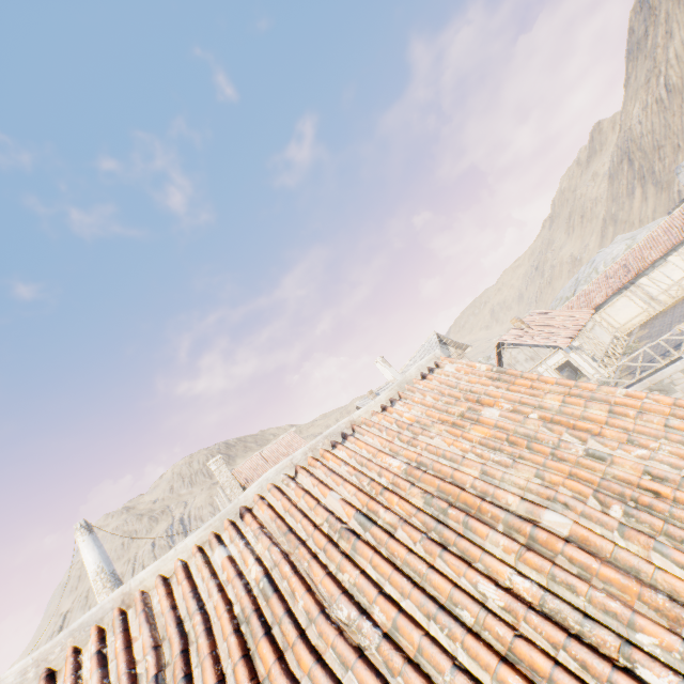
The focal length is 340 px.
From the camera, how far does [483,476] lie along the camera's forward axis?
3.36 metres

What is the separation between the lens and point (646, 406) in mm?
3527

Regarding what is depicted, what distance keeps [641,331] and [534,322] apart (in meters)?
6.78

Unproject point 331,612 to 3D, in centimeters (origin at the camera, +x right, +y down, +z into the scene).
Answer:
(-8, 207, 261)

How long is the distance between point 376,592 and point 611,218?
94174 millimetres

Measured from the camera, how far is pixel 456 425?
4121mm

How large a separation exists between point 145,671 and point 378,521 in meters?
2.11

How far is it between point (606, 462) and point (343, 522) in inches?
97.7

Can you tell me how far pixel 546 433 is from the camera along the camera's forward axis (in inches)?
143

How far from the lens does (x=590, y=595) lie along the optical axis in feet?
7.29

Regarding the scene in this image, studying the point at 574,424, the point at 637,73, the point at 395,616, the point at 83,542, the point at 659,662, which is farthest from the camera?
the point at 637,73

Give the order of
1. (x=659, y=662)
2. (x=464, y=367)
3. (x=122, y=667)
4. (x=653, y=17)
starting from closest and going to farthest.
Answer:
1. (x=659, y=662)
2. (x=122, y=667)
3. (x=464, y=367)
4. (x=653, y=17)

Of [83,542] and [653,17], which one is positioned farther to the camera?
[653,17]

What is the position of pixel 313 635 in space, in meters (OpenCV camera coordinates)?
(-0.21, 2.15, 2.50)

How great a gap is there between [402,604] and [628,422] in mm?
2807

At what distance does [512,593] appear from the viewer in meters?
2.37

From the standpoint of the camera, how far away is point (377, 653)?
2.30 metres

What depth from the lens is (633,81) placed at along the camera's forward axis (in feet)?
231

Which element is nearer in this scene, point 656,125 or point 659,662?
point 659,662

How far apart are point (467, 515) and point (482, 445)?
956 millimetres

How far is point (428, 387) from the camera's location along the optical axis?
5062mm

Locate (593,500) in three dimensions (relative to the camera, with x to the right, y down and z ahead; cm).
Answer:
(207, 131, 281)

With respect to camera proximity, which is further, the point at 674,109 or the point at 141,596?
the point at 674,109
